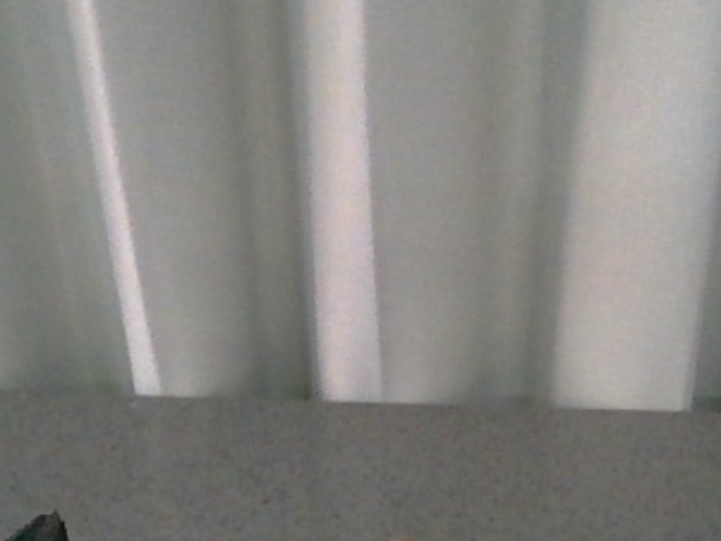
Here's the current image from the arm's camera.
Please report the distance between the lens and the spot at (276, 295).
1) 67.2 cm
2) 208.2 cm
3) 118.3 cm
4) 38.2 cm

1

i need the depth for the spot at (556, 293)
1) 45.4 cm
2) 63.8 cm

2

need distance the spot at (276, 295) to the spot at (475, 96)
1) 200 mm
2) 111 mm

1

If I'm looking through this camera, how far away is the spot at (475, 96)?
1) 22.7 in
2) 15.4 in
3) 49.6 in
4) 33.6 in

1

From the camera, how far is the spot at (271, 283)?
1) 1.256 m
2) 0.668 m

2

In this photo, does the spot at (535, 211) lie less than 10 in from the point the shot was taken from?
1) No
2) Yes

1

